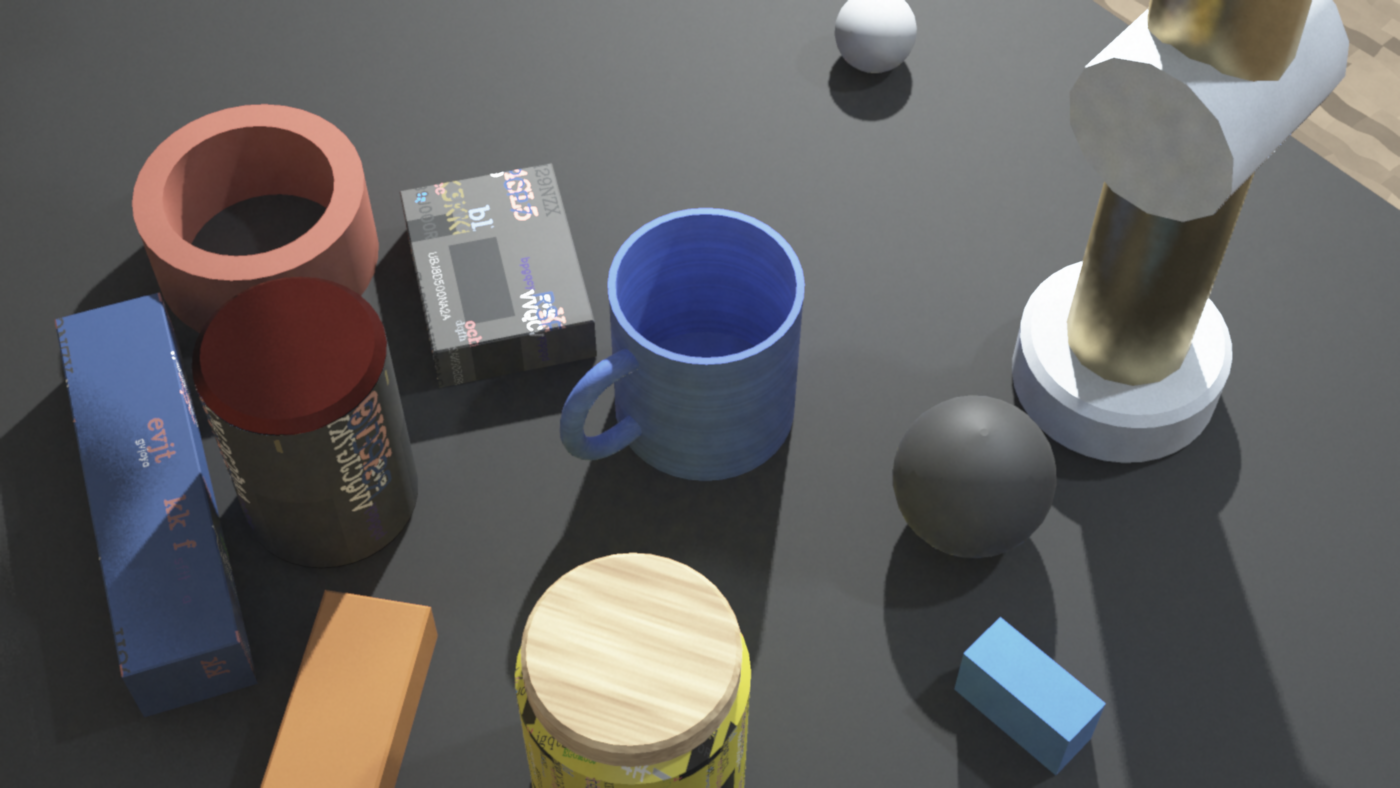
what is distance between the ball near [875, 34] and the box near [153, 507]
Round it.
About 41 cm.
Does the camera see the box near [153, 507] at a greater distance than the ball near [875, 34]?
no
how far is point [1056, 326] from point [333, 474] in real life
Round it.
Around 31 cm.
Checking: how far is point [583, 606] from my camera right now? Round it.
Approximately 66 cm.
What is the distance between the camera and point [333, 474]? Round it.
About 74 cm from the camera.
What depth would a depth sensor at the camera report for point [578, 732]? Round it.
Estimated at 63 cm.
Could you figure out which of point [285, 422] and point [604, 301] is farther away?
The farther one is point [604, 301].
